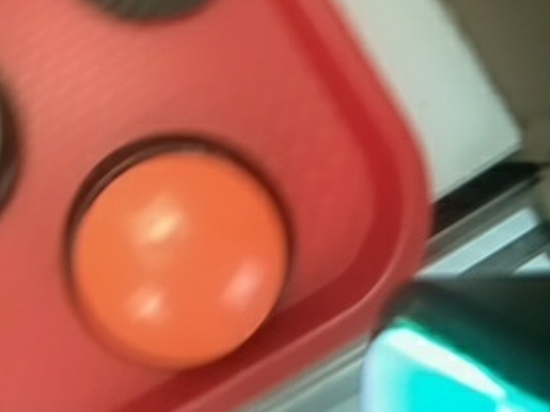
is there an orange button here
yes

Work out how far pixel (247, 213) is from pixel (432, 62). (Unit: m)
0.108m

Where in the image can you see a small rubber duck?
The camera can't see the small rubber duck from here.

